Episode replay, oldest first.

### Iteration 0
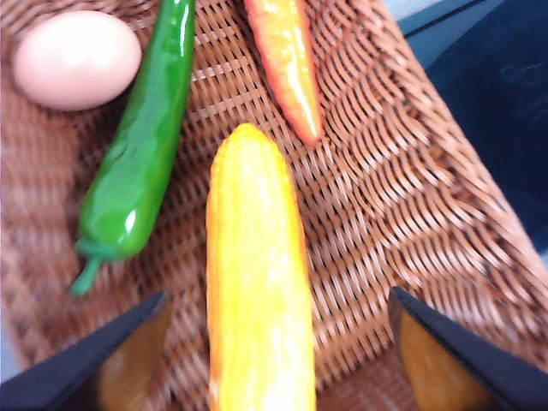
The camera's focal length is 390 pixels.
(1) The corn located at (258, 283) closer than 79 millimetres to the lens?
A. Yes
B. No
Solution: B.
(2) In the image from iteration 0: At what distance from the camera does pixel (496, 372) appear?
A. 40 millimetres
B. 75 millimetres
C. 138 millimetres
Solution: B.

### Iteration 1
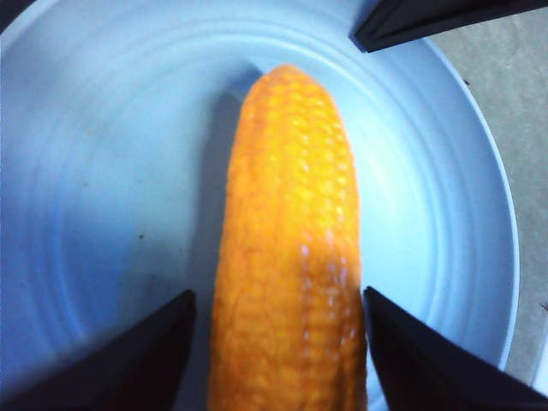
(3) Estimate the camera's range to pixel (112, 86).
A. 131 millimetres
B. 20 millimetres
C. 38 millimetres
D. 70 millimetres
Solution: A.
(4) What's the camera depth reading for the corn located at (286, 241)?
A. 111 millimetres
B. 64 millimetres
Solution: A.
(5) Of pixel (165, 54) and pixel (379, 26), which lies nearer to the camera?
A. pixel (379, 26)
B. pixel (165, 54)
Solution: B.

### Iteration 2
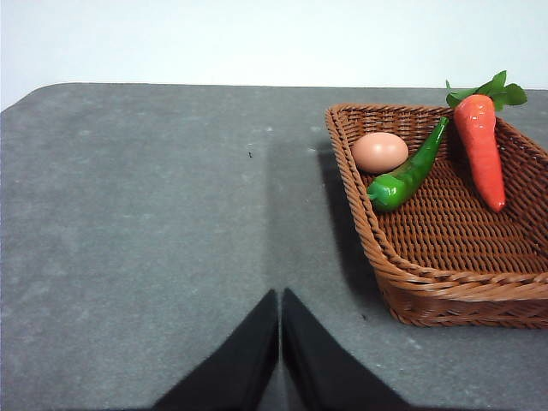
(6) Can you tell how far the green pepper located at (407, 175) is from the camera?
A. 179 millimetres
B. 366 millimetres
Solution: B.
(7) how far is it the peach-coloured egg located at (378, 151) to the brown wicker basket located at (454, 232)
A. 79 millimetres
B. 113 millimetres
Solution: B.
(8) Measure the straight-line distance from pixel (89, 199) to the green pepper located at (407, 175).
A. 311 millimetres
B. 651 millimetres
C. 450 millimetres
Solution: A.
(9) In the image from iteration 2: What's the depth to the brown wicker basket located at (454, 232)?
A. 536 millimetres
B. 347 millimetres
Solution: B.
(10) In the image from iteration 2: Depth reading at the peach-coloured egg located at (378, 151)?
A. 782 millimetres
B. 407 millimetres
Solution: B.
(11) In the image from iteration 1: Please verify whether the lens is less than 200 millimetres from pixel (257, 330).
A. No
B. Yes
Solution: B.
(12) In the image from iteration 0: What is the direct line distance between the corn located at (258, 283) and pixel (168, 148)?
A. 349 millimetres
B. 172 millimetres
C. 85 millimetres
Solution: C.
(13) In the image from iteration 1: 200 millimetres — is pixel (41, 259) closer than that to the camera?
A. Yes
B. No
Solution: A.
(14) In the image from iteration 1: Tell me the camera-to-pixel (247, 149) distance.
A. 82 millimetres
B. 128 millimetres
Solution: B.
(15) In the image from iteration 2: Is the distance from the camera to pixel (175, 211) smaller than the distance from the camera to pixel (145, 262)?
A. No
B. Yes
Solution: A.
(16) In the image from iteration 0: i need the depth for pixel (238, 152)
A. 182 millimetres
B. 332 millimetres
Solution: A.
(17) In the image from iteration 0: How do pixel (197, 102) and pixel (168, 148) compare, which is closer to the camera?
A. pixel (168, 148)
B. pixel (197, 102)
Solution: A.
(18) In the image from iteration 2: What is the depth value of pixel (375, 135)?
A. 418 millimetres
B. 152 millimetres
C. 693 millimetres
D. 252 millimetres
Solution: A.
